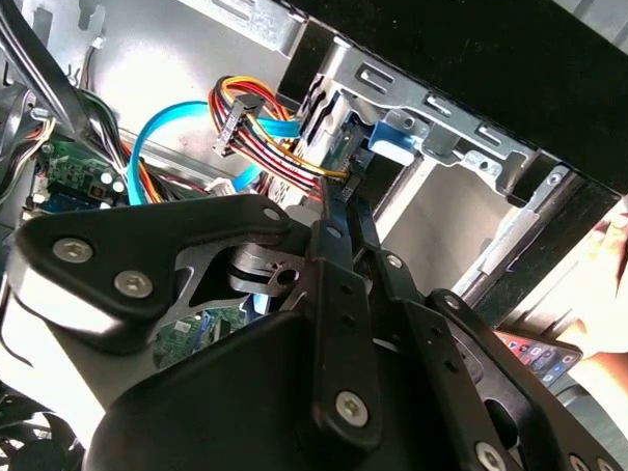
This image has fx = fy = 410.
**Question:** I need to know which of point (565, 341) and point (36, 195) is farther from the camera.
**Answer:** Point (565, 341), it's more distant.

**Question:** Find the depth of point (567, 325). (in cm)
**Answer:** The camera is 44 centimetres from point (567, 325).

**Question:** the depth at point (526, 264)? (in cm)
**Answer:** Looks like 16 centimetres.

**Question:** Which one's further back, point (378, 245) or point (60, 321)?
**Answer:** Point (378, 245) is further away.

